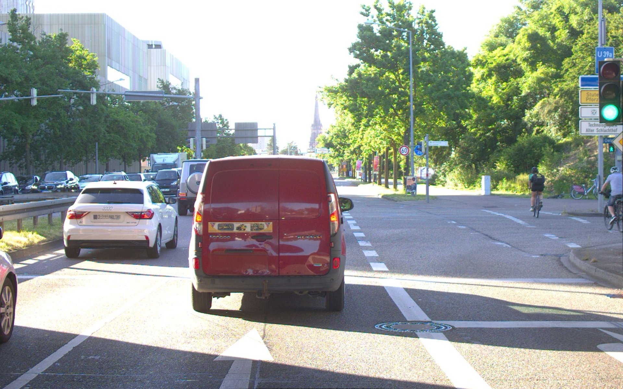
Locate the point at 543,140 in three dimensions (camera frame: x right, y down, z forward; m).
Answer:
(15.17, -3.24, 71.90)

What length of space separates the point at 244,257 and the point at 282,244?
44 centimetres

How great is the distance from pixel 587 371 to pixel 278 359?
253cm

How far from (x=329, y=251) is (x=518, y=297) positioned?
3.59m

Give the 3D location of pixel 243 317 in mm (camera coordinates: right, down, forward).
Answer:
(-730, 1396, 12321)

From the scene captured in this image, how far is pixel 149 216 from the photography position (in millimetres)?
19781

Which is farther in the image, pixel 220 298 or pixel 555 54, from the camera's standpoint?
pixel 555 54

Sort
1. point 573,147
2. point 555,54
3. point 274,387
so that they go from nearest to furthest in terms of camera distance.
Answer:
point 274,387, point 573,147, point 555,54

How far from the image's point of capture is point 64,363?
9126mm

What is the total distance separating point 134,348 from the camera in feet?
33.1

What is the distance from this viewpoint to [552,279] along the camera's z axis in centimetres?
1683

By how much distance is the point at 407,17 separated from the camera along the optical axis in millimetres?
66280

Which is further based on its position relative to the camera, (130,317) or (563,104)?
(563,104)

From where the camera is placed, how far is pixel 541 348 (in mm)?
10174

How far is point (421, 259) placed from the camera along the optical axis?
2056 cm

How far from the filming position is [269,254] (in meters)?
11.9

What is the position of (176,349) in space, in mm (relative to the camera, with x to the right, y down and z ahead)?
(-1188, 1410, 9945)

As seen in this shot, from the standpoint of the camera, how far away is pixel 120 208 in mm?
19593

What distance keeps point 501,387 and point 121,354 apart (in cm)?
333

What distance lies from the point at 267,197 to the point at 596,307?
4.29m

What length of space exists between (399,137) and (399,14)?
12.5m

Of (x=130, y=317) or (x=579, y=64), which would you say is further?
(x=579, y=64)

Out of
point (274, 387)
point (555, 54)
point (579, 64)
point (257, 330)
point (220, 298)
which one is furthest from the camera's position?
point (555, 54)
